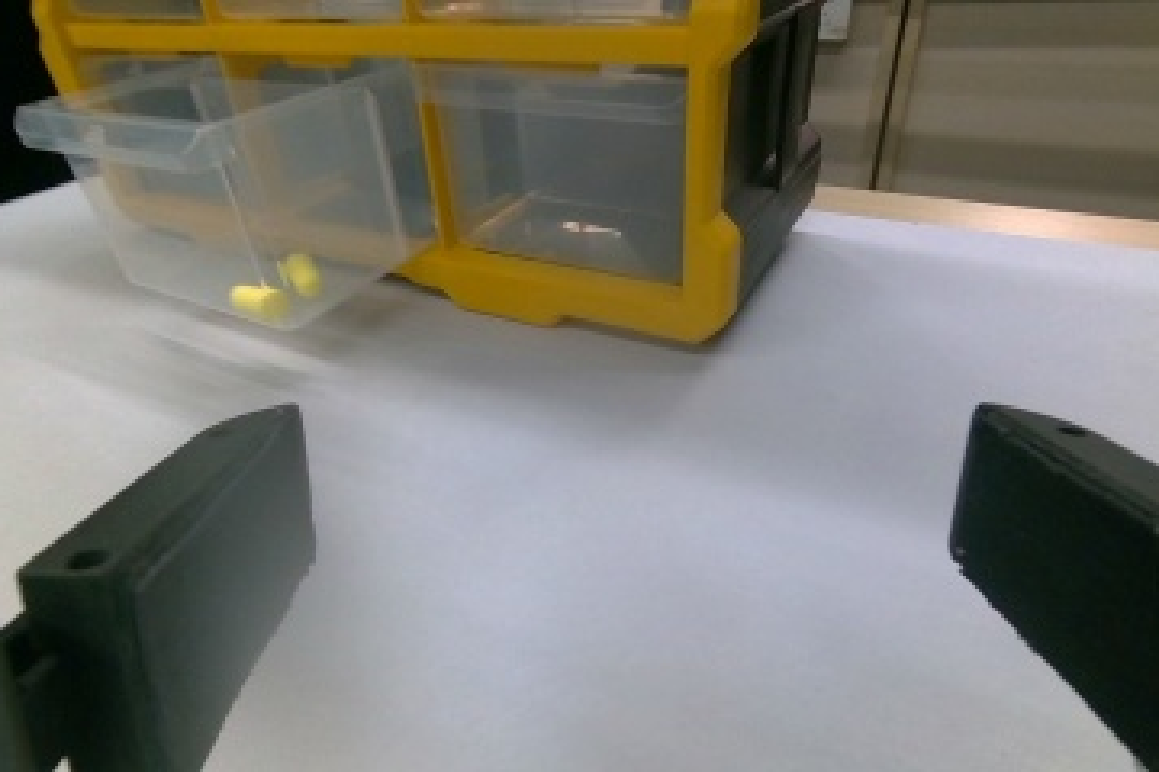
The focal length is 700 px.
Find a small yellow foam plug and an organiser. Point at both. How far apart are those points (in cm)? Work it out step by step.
Small yellow foam plug: pixel (259, 300), depth ≈ 26.5 cm
Organiser: pixel (532, 152), depth ≈ 28.0 cm
Difference across the image ≈ 12.0 cm
Depth difference = 28.0 - 26.5 = 1.5 cm
Straight-line distance = sqrt(difference across the image^2 + depth difference^2) = sqrt(12.0^2 + 1.5^2) = 12.1 cm
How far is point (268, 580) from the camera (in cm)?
8.0
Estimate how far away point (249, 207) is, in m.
0.240
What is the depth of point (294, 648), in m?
0.179
